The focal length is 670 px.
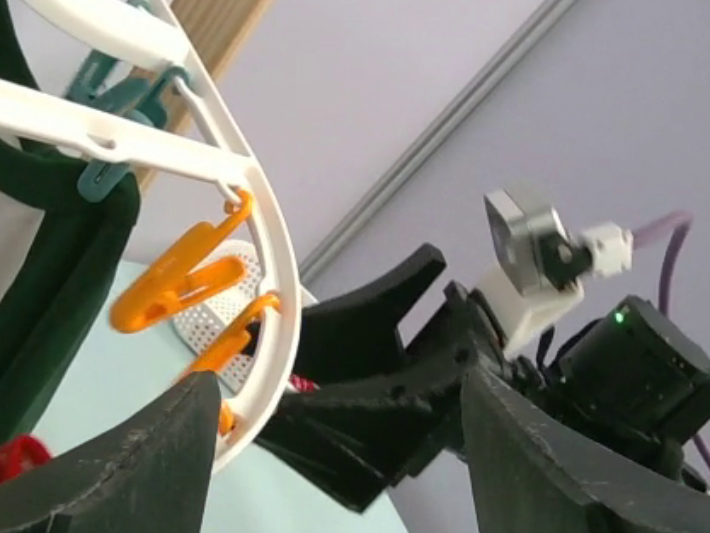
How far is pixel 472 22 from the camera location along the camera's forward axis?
95.5 centimetres

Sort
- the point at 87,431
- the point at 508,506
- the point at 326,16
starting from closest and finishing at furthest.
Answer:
1. the point at 508,506
2. the point at 87,431
3. the point at 326,16

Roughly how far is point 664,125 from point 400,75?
0.355 meters

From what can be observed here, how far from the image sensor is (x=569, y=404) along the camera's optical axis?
0.342 meters

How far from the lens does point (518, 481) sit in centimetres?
10.3

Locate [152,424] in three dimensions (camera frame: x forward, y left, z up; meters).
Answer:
(0.108, 0.034, -0.026)

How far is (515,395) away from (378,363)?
8.94 inches

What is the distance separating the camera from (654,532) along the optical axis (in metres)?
0.060

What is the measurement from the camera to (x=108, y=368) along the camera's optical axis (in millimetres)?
676

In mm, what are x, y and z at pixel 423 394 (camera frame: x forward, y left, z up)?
(298, -29, -58)

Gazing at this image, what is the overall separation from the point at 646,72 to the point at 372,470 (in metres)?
0.798

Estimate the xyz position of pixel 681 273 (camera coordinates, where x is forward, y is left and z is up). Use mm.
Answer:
(831, -400, -10)

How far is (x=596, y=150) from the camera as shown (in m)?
0.925

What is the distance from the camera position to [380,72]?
3.063 feet

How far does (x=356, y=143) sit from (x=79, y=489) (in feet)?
3.100

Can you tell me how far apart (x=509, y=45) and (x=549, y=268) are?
0.787m

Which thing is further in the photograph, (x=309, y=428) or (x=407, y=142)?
(x=407, y=142)

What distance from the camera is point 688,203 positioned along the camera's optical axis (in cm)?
84.7

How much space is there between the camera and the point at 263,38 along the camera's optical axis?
815mm

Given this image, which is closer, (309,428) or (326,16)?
(309,428)

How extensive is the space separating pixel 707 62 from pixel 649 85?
7.2cm

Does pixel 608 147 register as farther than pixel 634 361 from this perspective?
Yes

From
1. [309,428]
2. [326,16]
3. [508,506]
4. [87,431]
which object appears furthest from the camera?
[326,16]
